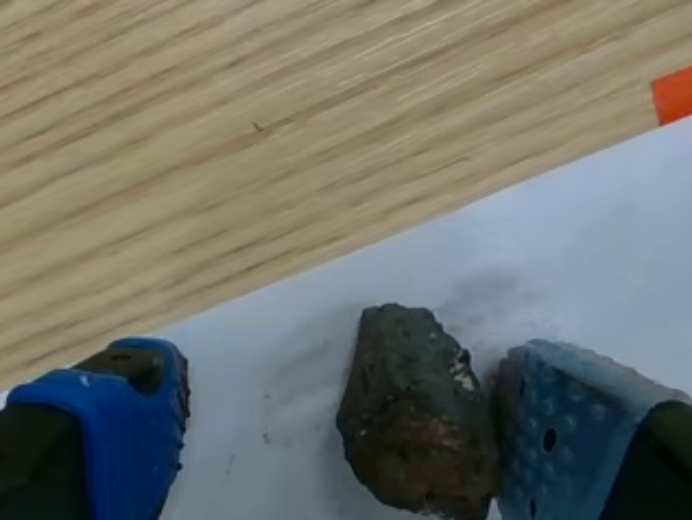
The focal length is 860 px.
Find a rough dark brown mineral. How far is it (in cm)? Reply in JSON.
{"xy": [413, 416], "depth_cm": 10.3}
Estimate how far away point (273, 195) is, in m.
0.12
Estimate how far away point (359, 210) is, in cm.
11.7
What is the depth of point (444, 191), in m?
0.12
